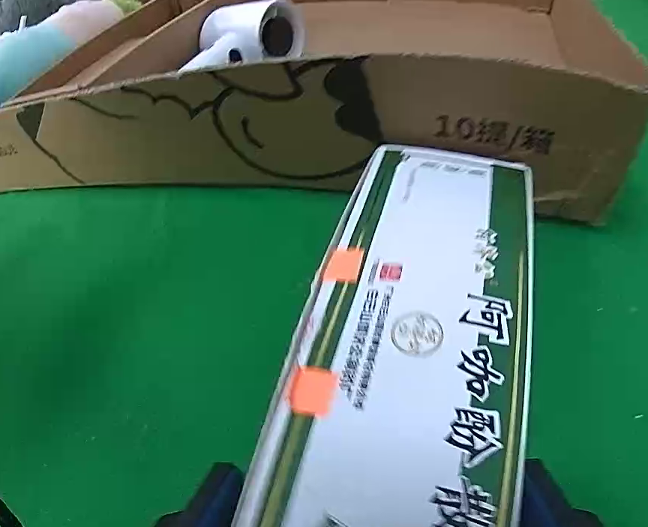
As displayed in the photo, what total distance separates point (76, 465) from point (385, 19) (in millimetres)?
419

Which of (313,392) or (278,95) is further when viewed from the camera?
(278,95)

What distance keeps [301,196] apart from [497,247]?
0.105m

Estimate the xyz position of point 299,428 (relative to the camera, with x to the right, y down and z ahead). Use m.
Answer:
(-0.006, 0.039, 0.104)

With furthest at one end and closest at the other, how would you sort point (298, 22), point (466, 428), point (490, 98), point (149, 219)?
1. point (298, 22)
2. point (149, 219)
3. point (490, 98)
4. point (466, 428)

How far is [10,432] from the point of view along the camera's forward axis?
0.498ft

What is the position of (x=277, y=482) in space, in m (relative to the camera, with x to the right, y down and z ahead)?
(-0.011, 0.048, 0.095)

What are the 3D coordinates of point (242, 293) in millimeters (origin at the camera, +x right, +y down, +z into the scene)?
(-32, 11, 181)

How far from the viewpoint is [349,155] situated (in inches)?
7.87

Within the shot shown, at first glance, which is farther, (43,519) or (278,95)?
(278,95)

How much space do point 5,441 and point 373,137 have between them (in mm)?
201

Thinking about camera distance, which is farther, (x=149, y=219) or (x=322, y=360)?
(x=149, y=219)

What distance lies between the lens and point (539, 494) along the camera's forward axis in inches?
3.28

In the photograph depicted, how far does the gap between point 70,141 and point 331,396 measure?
22.6cm

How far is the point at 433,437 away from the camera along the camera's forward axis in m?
0.099

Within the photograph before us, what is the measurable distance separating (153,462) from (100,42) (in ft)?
1.034

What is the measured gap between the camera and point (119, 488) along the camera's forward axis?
131 millimetres

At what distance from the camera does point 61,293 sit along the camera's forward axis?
200 mm

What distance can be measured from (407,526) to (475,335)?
0.177ft

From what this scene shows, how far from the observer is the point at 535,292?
0.163 meters

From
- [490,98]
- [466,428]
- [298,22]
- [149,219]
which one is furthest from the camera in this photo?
[298,22]

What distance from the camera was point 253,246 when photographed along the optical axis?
19.8cm

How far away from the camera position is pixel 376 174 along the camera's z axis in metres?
0.172
